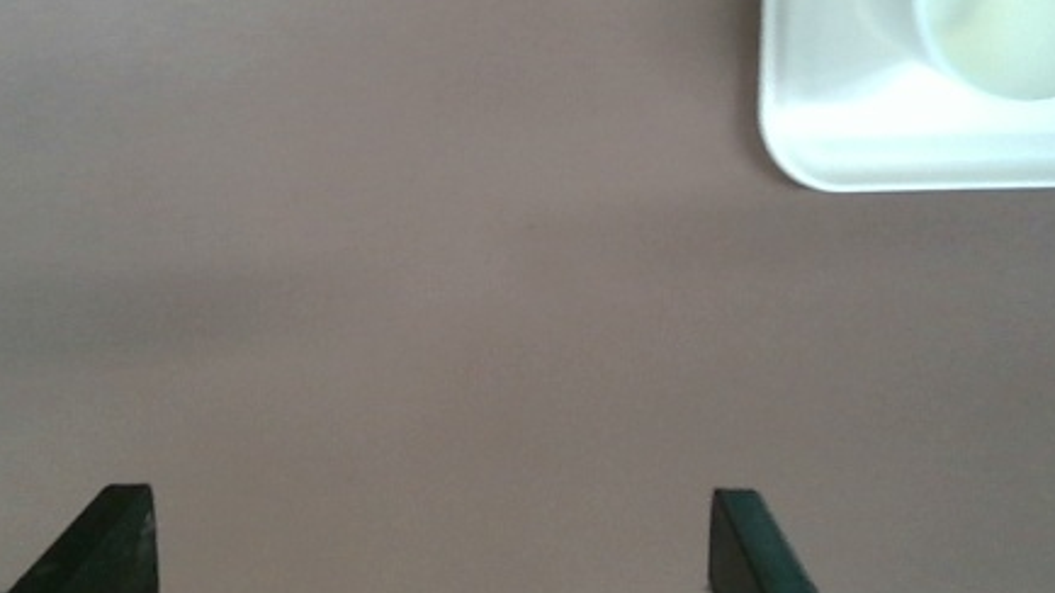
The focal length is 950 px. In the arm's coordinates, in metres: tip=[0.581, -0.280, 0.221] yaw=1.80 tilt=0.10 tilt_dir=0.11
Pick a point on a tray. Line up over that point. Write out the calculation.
Tray: at (822, 113)
Spot straight below the gripper: (473, 231)
Offset right in the picture ≈ 0.140 m
Offset up in the picture ≈ 0.046 m
Picture right, in the arm's axes = (cos(yaw), sin(yaw)) = (cos(1.80), sin(1.80)) = (-0.227, 0.974)
Picture up, in the arm's axes = (-sin(yaw), cos(yaw)) = (-0.974, -0.227)
Move = offset right × picture right + offset up × picture up = 0.140 × (-0.227, 0.974) + 0.046 × (-0.974, -0.227) = (-0.077, 0.126) m
New position = tip + move = (0.581, -0.280) + (-0.077, 0.126) = (0.504, -0.154) m
Length of the move = √((-0.077)² + 0.126²) = 0.148 m
Lined up already (within 0.02 m)? 0.148 ≥ 0.02, so no
